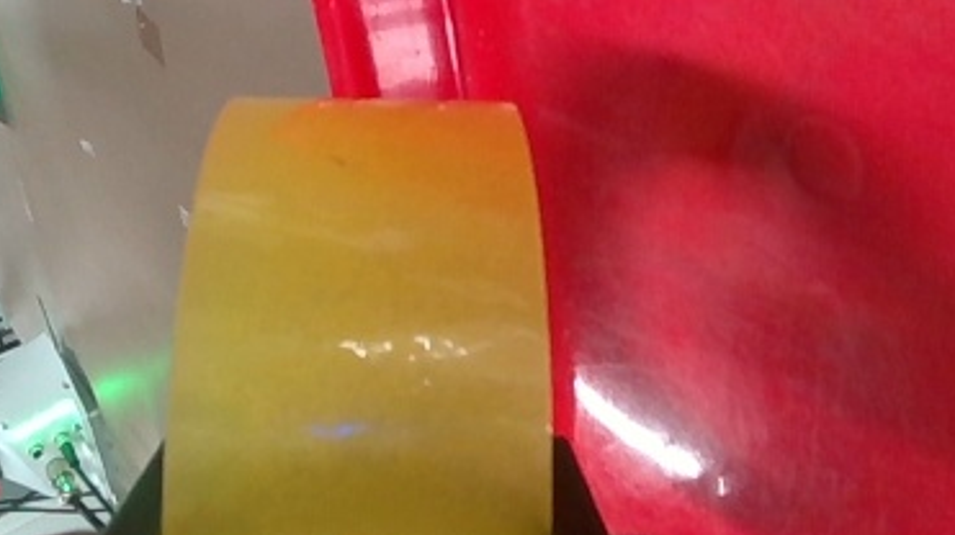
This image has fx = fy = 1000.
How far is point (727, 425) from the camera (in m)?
0.226
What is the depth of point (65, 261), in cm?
98.7
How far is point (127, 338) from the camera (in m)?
0.842
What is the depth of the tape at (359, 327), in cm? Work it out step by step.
Actual size ≈ 4.7 cm
Edge pixels: (168, 419), (549, 419)
Size in the image = 549 - 168 = 381 px
Depth = focal length * actual size / size in the image = 1000 * 4.7 / 381 = 12.3 cm
